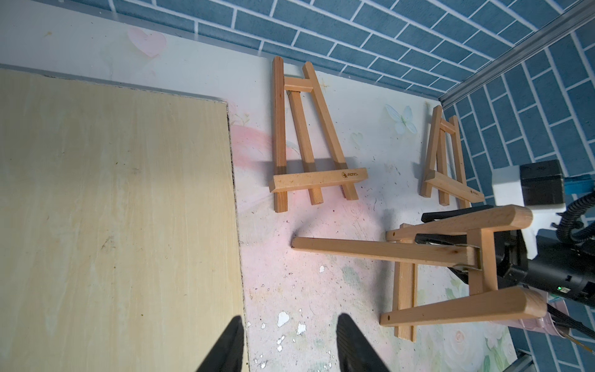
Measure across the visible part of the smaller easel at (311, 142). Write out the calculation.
Real size ≈ 23.2 cm
Endpoints: (301, 78), (321, 202)
Size in the image = √((321 - 301)² + (202 - 78)²) = 126 px
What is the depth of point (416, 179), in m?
0.536
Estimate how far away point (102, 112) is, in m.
0.274
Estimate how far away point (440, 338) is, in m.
0.449
